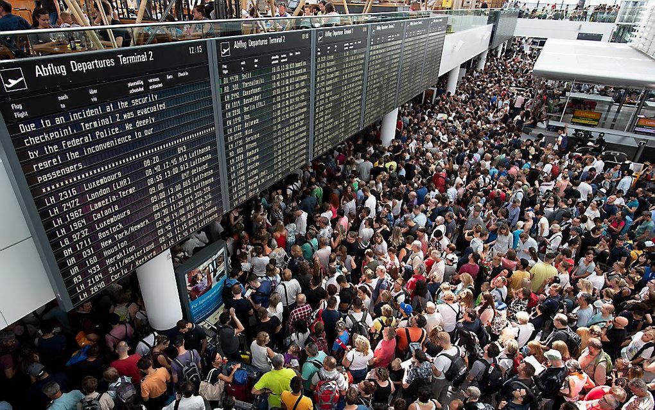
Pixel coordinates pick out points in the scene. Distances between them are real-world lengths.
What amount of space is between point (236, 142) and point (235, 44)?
117cm

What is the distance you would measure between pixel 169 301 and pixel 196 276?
0.52 m

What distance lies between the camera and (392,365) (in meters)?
4.61

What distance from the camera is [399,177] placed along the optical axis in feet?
31.7

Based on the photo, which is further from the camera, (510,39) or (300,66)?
(510,39)

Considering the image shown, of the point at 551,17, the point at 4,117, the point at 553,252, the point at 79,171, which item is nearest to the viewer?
the point at 4,117

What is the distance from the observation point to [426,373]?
438cm

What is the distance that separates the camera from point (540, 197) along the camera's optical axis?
8984 mm

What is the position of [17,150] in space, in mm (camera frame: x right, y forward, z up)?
(-2275, 2832, 398)

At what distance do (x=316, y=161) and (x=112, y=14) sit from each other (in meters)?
5.56

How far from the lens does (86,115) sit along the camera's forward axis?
322 cm

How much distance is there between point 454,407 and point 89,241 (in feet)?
12.6

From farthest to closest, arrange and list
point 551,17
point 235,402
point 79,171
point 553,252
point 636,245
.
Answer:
point 551,17 → point 636,245 → point 553,252 → point 235,402 → point 79,171

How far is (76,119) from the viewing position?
3148mm

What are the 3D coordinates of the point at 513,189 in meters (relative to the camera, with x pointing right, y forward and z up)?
(4.31, 8.94, 0.35)

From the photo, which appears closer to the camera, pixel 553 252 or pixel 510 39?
pixel 553 252

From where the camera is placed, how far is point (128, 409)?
3988mm

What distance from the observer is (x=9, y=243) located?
3.15m

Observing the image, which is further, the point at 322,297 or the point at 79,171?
the point at 322,297

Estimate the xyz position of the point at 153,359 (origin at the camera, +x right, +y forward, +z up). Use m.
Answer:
(-2.03, 4.49, -1.80)

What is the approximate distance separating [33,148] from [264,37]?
302cm

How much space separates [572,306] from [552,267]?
2.42ft

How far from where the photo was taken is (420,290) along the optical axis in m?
5.55
